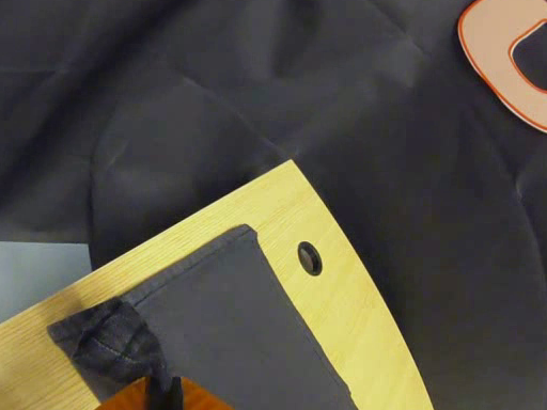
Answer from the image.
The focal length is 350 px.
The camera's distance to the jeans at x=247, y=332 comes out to 34 cm.
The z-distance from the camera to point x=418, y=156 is 57 cm.
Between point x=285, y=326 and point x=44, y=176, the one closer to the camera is point x=285, y=326.
